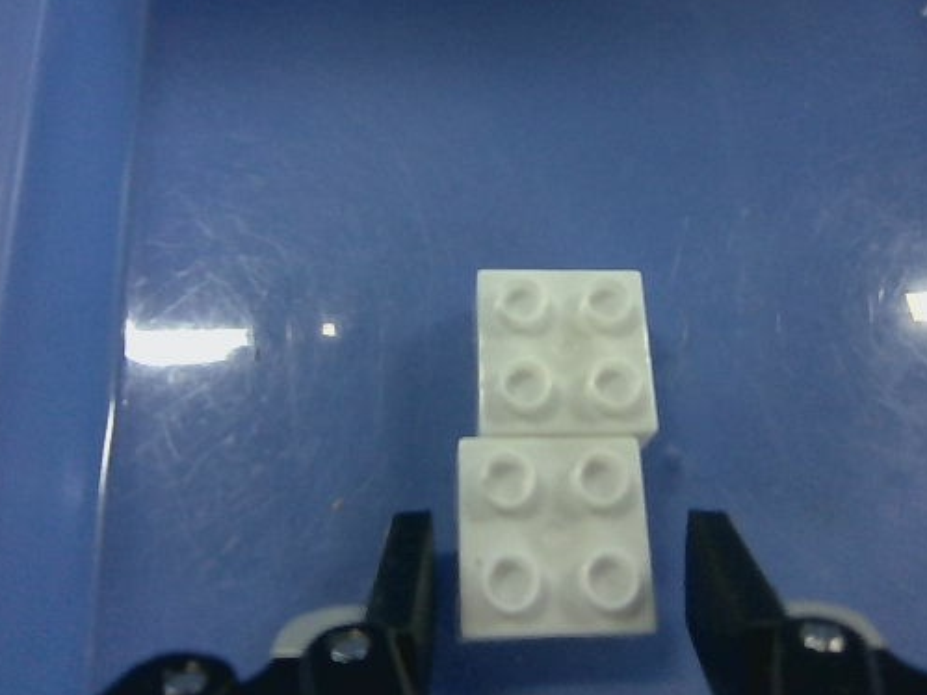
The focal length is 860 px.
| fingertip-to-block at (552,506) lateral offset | Left 0.002 metres |
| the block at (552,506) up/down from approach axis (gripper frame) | Up 0.016 metres |
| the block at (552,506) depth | 0.147 metres |
